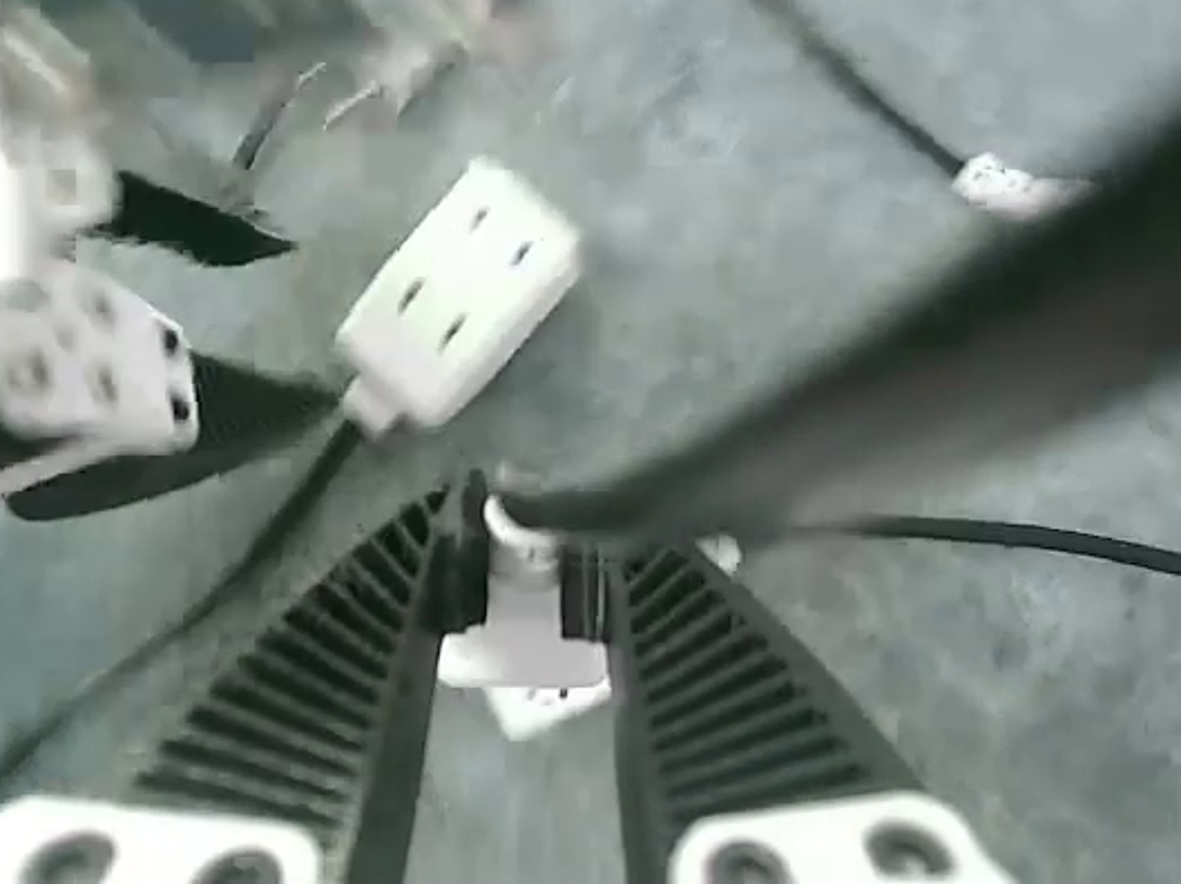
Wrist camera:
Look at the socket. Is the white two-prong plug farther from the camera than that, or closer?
Closer
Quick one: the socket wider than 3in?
No
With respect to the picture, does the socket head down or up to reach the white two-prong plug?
Down
